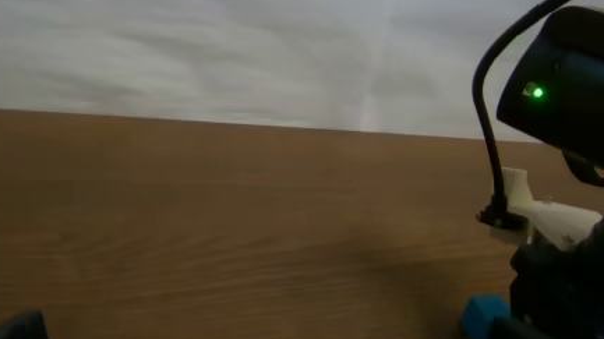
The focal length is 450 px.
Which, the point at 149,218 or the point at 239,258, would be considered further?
the point at 149,218

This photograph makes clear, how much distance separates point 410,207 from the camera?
1.703ft

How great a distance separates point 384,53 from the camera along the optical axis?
0.642m

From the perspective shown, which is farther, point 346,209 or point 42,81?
point 42,81

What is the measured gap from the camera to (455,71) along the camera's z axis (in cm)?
68.0

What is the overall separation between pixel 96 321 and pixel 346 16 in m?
0.476

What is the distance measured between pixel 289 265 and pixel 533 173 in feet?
1.439

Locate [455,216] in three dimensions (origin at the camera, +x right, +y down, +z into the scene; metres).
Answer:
(0.168, 0.053, 0.517)

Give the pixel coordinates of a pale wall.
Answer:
(175, 7)

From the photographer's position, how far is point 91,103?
59.0 cm

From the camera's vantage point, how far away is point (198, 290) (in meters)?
0.346

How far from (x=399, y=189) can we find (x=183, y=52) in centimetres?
32.5

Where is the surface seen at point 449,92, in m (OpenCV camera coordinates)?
(0.218, -0.114, 0.696)

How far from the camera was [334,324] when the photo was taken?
1.124 ft

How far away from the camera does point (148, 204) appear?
43.6 centimetres

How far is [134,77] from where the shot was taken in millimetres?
585

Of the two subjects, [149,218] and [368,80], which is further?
[368,80]

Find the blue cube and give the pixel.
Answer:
[483, 318]

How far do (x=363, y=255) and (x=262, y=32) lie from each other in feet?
1.072
